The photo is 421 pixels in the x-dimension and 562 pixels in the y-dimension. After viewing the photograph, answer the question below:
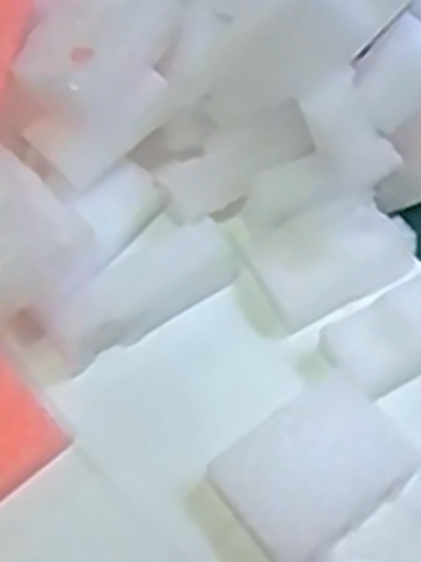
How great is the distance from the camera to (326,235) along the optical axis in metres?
0.371

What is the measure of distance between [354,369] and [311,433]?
0.082ft

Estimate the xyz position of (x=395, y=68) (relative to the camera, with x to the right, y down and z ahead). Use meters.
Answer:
(0.060, -0.069, 0.364)

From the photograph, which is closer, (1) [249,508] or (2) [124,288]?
(1) [249,508]

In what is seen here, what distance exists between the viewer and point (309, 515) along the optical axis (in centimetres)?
33.1

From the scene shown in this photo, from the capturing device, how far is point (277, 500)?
32.9 cm

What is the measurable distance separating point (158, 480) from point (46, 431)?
0.037 m

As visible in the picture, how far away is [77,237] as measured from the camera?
1.196 feet

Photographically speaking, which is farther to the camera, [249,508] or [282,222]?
[282,222]

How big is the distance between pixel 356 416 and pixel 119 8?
0.151 metres

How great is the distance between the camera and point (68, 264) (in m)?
0.363

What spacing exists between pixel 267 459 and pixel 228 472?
12mm

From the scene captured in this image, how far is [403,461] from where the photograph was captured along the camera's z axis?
347mm

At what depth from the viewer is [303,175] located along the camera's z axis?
375 mm

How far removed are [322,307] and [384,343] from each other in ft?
0.092

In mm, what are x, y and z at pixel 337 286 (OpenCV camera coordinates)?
(41, 1, 370)

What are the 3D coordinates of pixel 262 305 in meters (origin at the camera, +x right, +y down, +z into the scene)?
(0.017, 0.008, 0.372)

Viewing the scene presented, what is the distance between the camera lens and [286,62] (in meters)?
0.351

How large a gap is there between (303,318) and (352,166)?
53mm

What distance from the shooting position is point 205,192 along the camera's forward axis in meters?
0.380
